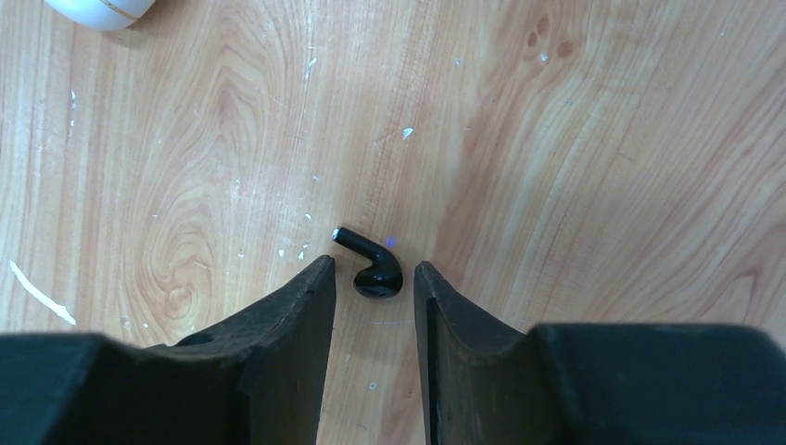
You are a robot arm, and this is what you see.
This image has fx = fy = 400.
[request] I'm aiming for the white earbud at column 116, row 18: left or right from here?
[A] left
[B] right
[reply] [A]
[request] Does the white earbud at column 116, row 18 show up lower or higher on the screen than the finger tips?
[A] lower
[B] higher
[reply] [B]
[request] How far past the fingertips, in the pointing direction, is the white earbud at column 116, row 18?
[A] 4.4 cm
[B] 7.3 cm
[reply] [A]
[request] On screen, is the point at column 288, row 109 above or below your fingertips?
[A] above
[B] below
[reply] [A]
